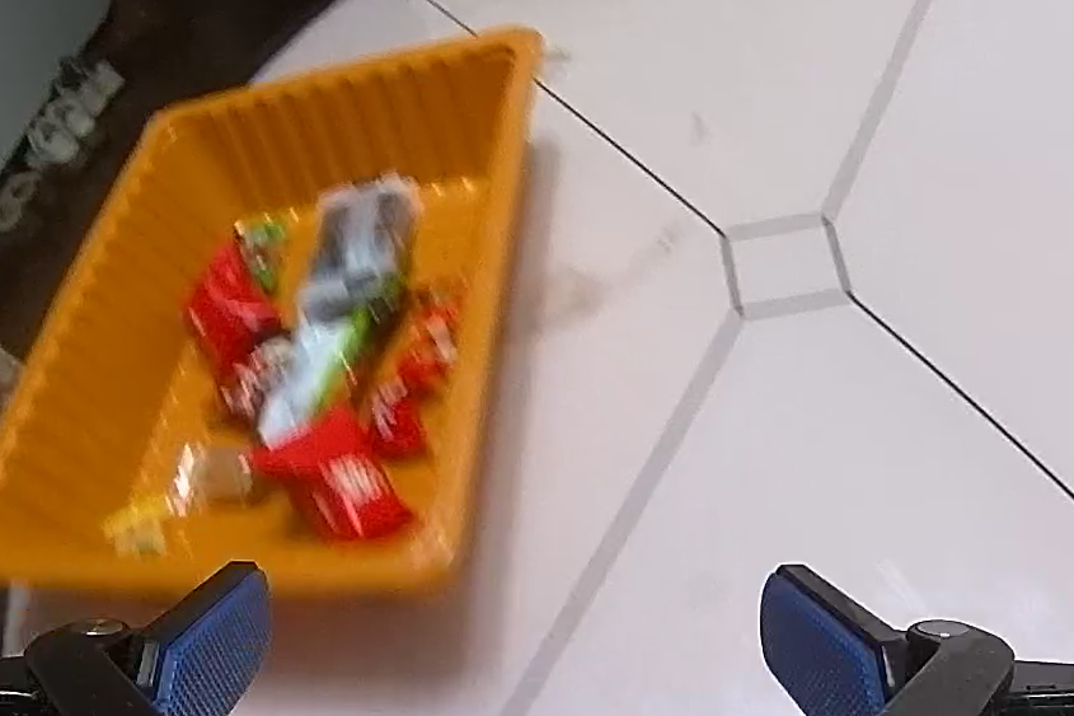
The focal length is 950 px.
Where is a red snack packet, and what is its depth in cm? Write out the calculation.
Location: (233, 317)
Edge pixels: (193, 327), (261, 290)
Size in the image = sqrt((261 - 193)**2 + (327 - 290)**2) = 77 px
Physical size ~ 3.5 cm
Depth = focal length * physical size / size in the image = 950 * 3.5 / 77 = 43.2 cm
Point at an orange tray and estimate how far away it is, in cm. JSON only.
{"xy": [106, 403], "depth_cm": 39.5}
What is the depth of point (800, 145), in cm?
41.9
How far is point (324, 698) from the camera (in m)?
0.312
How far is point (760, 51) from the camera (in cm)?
47.2
